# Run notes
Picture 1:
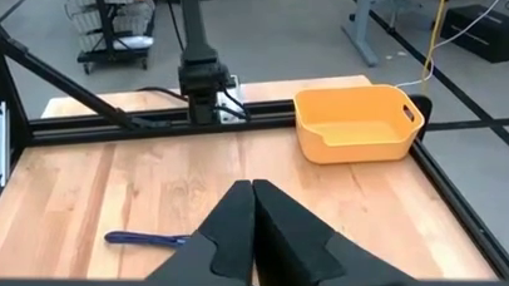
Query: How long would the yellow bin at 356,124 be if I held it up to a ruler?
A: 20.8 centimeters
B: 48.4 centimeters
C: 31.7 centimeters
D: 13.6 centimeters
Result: A
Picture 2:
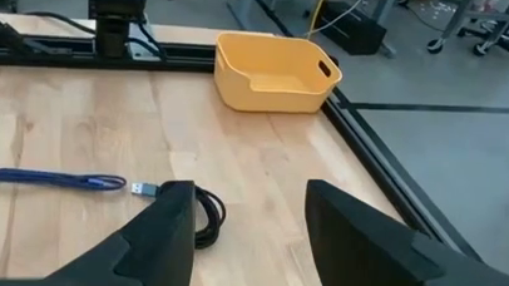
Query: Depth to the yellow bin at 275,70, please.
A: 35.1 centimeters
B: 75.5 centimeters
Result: B
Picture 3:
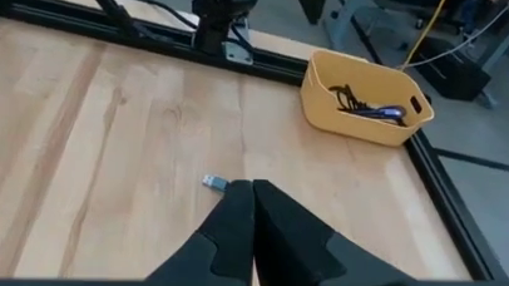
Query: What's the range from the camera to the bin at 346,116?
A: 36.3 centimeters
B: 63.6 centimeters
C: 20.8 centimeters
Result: B
